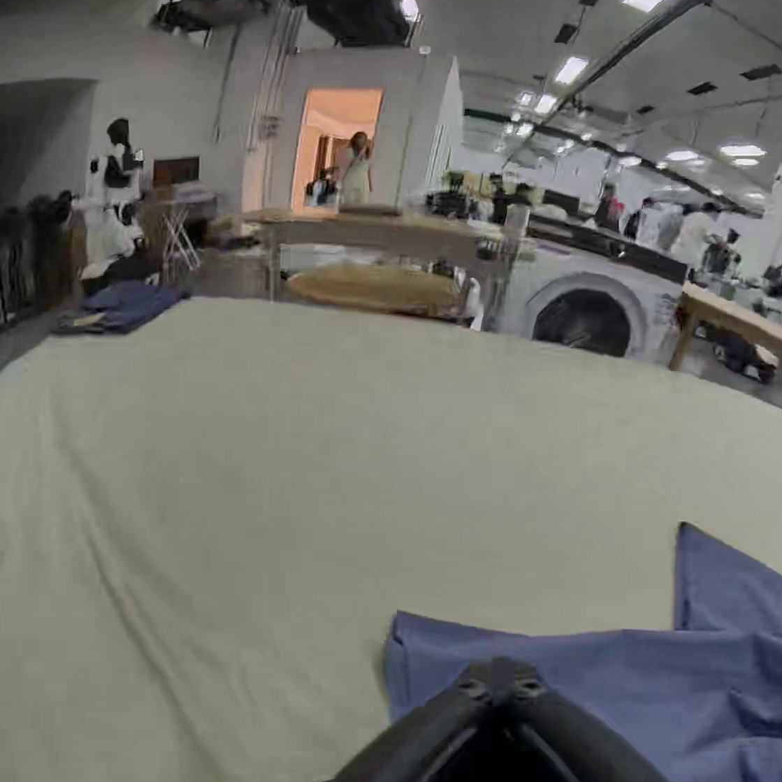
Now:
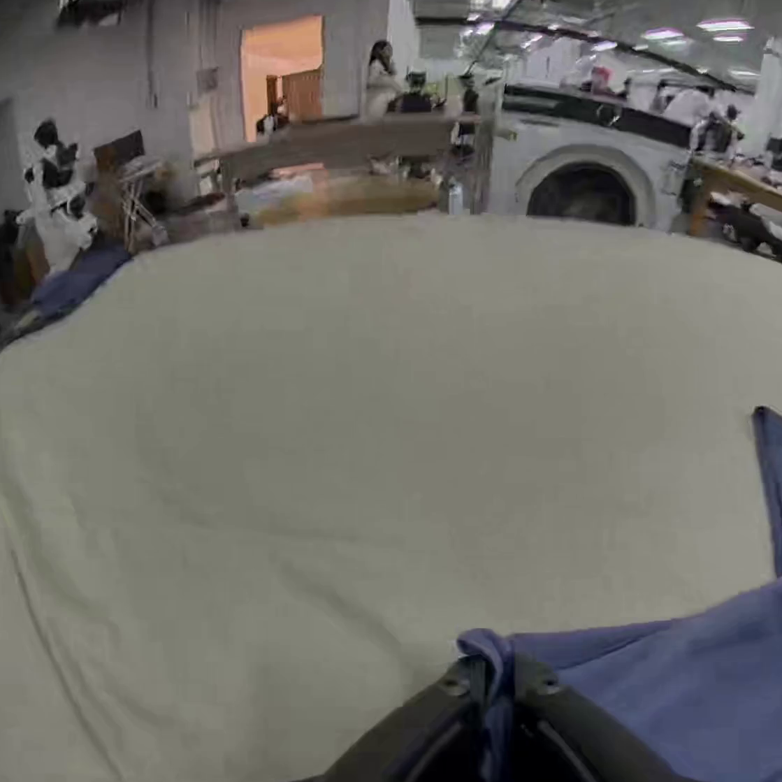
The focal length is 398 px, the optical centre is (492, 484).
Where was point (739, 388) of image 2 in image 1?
[678, 505]
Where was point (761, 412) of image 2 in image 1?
[683, 526]
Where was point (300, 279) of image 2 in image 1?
[343, 367]
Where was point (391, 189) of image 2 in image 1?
[416, 278]
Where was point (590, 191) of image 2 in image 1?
[593, 311]
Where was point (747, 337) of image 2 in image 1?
[695, 464]
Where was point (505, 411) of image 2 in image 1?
[494, 506]
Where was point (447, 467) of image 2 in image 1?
[450, 539]
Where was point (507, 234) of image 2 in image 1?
[510, 352]
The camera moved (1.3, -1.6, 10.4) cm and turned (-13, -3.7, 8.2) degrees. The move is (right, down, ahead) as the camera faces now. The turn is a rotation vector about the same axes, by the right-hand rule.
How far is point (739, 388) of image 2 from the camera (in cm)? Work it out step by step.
In image 1: (678, 505)
Lens distortion: too large to triangulate
Estimated depth ≈ 31.4 cm
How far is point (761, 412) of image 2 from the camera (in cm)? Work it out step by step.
In image 1: (683, 526)
Lens distortion: too large to triangulate
Estimated depth ≈ 29.2 cm
